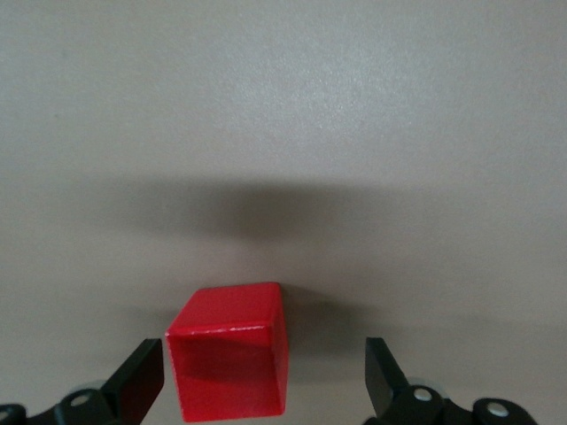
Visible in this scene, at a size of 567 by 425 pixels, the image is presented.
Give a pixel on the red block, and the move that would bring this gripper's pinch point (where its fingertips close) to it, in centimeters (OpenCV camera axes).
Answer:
(231,359), offset (-1.3, 0.0, -1.6)

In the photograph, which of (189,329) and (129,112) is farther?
(129,112)

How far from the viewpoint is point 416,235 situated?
7.21 inches

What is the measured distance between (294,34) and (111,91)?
97 millimetres

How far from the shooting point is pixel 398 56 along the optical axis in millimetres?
166

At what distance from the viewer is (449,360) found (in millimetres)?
196

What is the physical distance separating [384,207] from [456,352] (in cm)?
9.6

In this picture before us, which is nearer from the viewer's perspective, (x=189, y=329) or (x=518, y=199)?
(x=189, y=329)

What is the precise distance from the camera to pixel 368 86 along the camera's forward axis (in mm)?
170

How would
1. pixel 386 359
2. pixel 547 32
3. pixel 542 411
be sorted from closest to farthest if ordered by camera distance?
1. pixel 386 359
2. pixel 547 32
3. pixel 542 411

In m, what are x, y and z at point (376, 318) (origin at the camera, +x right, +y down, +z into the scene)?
(0.051, 0.058, 0.193)

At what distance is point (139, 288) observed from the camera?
7.64 inches

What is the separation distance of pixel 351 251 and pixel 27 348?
200mm

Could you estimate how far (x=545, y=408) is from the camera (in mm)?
200

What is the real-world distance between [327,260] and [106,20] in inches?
6.50

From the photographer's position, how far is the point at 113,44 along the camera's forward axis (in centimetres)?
16.9

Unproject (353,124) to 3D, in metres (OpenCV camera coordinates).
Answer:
(0.034, -0.047, 0.173)

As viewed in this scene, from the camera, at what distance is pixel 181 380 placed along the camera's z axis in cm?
15.0
